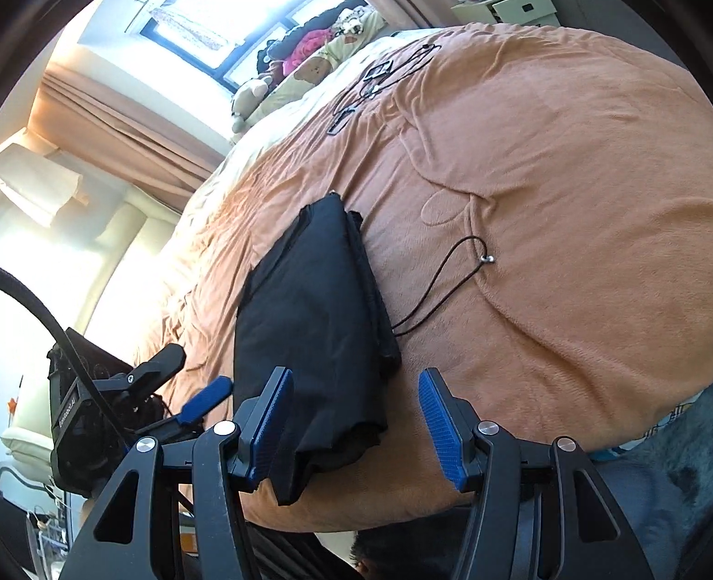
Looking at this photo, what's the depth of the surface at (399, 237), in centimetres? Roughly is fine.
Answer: 31 cm
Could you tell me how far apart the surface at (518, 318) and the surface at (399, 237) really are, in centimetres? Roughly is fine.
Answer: 16 cm
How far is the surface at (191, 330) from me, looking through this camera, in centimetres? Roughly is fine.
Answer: 76 cm
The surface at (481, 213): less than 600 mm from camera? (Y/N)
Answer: Y
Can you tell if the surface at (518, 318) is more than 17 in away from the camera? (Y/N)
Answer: N
